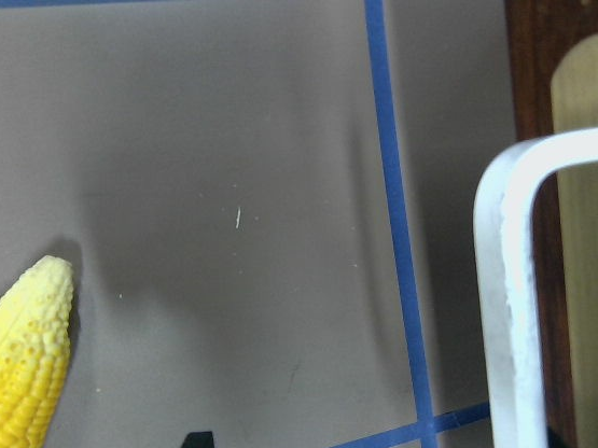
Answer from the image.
gripper has to go right for the metal handle at x=505, y=323?
yes
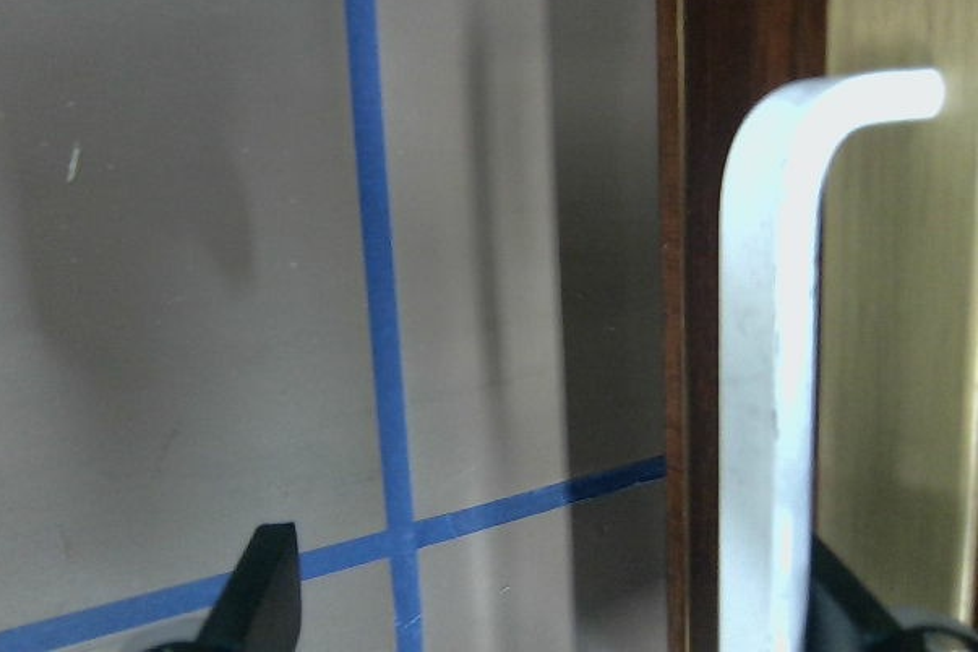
gripper has to go right for the brass-coloured plate at x=897, y=278?
yes
